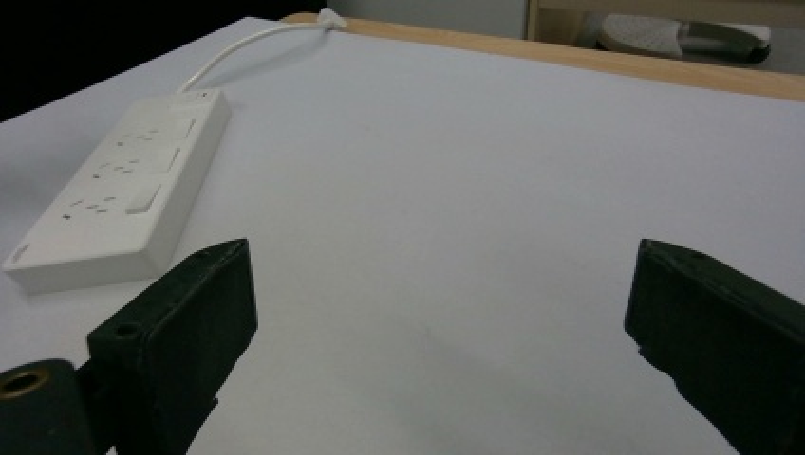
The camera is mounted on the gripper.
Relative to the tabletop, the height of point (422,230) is zero millimetres.
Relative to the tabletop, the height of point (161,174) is twenty-four millimetres.
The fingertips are ninety-six millimetres off the tabletop.
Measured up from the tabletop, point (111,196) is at twenty-four millimetres.
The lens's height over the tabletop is one hundred eighty millimetres.
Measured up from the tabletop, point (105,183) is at twenty-four millimetres.
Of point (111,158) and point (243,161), point (111,158) is higher.
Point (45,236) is twenty-three millimetres above the tabletop.
